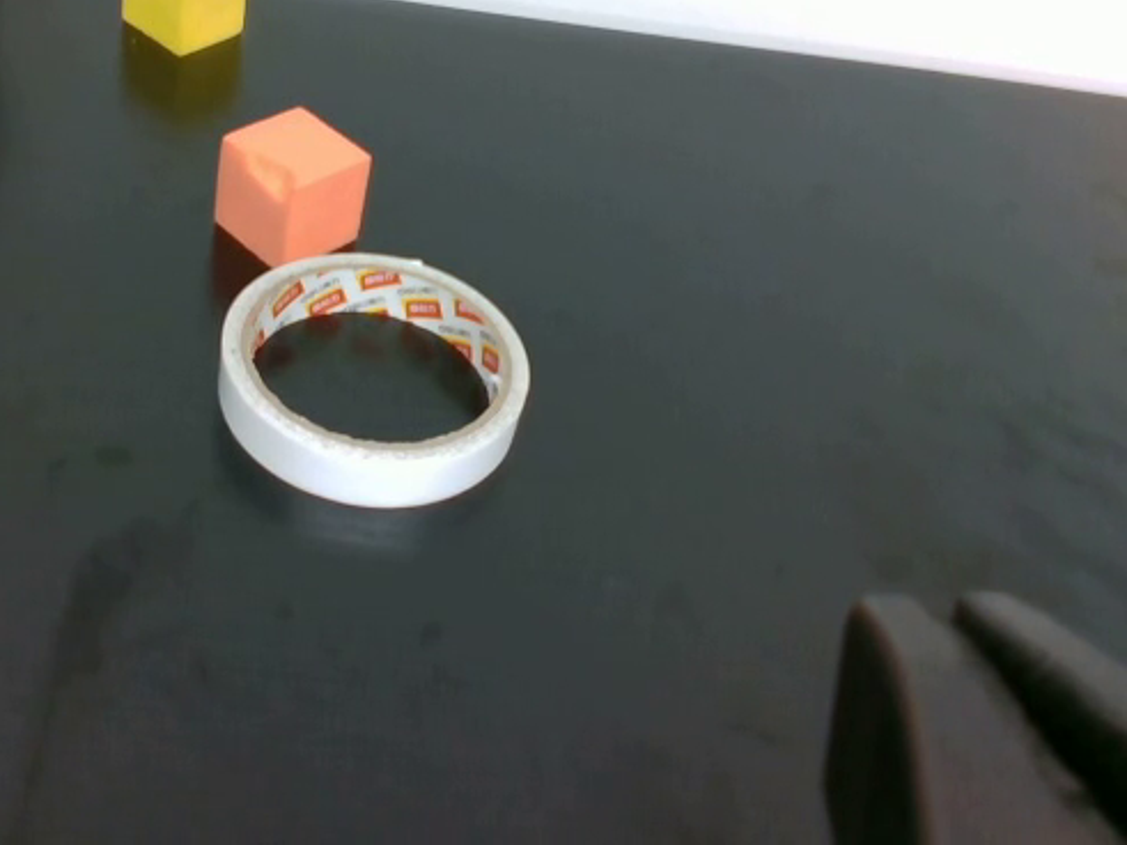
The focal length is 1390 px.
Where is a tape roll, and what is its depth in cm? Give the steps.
Position in the image: (329, 464)
Edges: (221, 355), (522, 405)
Span in the image = sqrt((522 - 221)^2 + (405 - 355)^2) = 305 px
Actual span: about 8.8 cm
Depth = focal length * actual span / span in the image = 1390 * 8.8 / 305 = 40.1 cm
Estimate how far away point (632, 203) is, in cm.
52.9
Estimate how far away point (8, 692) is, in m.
0.328
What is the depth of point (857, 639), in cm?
11.2
